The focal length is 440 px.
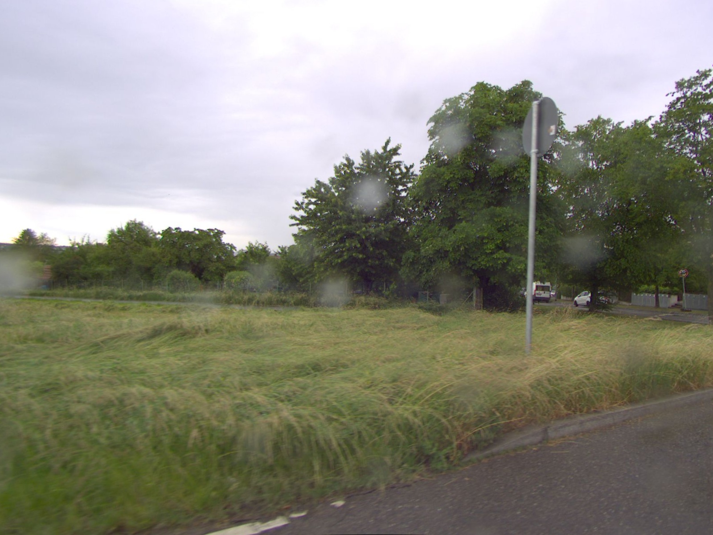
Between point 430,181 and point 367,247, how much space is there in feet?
15.8

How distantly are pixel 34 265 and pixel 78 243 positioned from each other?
887 centimetres

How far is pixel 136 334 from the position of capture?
8758 mm

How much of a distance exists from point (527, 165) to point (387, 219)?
2047 centimetres

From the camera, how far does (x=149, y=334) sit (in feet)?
28.5

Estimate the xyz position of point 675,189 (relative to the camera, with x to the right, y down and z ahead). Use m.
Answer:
(12.75, -2.99, 16.94)

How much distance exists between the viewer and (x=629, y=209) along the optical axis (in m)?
19.7

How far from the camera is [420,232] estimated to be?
69.4 ft

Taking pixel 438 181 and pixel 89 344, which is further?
pixel 438 181

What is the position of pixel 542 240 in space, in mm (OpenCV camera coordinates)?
(8231, -1162, 19073)

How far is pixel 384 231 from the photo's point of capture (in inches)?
919

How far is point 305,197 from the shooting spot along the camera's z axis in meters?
26.9

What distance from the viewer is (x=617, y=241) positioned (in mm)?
21206

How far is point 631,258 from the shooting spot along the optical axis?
20.9 m

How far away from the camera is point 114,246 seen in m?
44.0

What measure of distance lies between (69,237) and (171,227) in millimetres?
17795

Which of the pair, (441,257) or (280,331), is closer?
(280,331)

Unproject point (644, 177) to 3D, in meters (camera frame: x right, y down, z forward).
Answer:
(13.28, -3.97, 19.60)

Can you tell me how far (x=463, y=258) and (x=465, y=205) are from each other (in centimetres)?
241

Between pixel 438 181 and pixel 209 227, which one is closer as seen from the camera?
pixel 438 181

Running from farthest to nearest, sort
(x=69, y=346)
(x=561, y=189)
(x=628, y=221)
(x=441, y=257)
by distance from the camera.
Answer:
(x=561, y=189)
(x=628, y=221)
(x=441, y=257)
(x=69, y=346)

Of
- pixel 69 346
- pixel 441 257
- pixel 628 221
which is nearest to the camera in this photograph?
pixel 69 346

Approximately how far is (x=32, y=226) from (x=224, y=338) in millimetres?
59264
